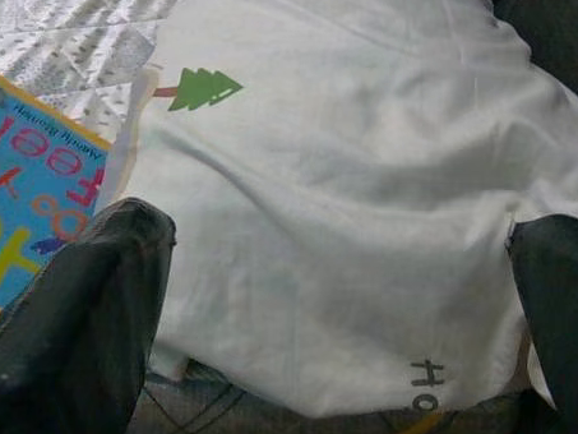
In the real scene, the spot at 153,386 and the spot at 163,230 are separated by 25.0 cm, point to point.
Comparing the spot at 163,230 with the spot at 61,58, the object at greater depth is the spot at 61,58.
Between the spot at 454,300 and the spot at 55,81, the object deeper in the scene is the spot at 55,81.
From the lens, the spot at 153,386 is about 31.9 cm away.
The spot at 454,300 and the spot at 304,331 are 8.4 cm apart.
Relative to the camera, the spot at 304,331 sits at a depth of 29.0 cm.
